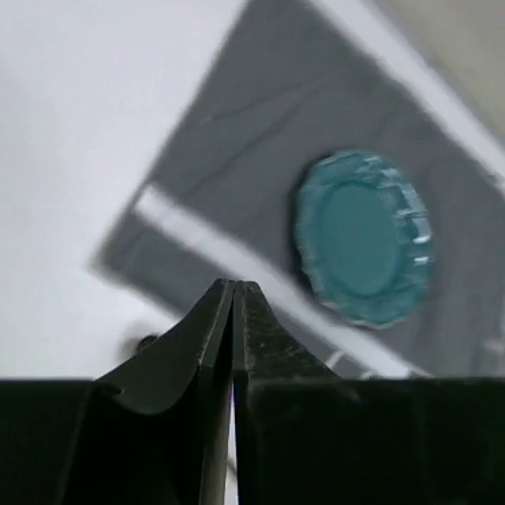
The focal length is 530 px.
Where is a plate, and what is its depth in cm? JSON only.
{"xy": [363, 230], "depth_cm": 61.3}
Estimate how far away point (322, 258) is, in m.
0.572
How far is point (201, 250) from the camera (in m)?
0.500
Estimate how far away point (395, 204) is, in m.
0.646
